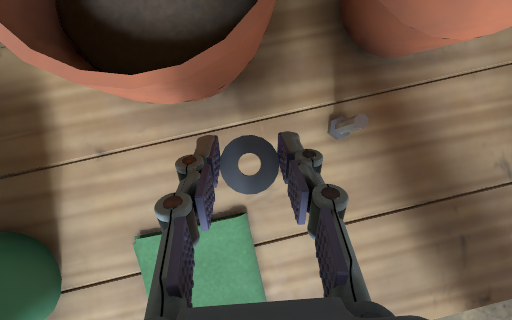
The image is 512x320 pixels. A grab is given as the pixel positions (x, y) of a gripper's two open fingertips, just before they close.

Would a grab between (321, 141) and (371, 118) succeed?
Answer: Yes

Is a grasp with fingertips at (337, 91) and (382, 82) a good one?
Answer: No

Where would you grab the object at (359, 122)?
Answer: [[337, 109], [347, 145]]

